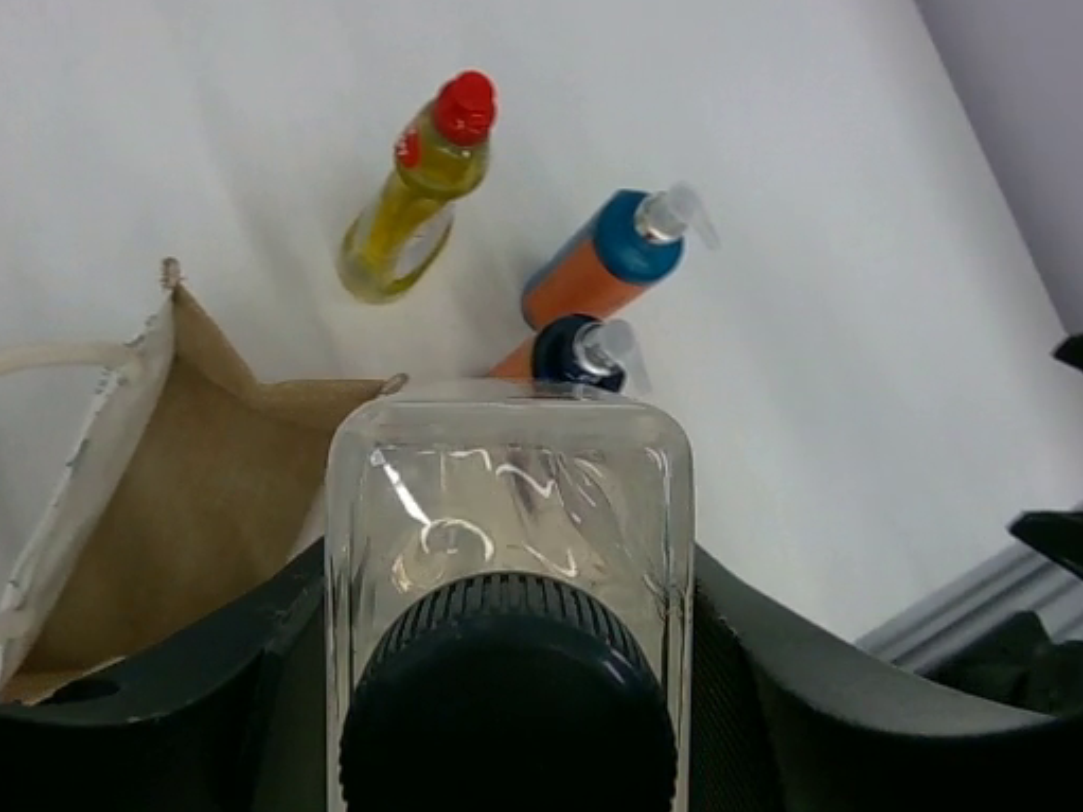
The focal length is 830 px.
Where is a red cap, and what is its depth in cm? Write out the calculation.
Location: (463, 109)
Edges: (464, 73), (464, 145)
Span in pixels = 145 - 73 = 72 px
Real span ≈ 3.2 cm
Depth = focal length * real span / span in pixels = 830 * 3.2 / 72 = 36.9 cm
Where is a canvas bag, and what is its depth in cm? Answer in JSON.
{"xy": [189, 480], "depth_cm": 50.3}
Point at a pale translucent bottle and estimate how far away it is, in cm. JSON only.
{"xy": [558, 488], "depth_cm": 11.5}
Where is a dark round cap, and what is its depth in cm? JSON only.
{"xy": [511, 749], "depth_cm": 8.5}
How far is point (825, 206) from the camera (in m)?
0.703
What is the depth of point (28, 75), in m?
0.520
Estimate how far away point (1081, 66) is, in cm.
70.6
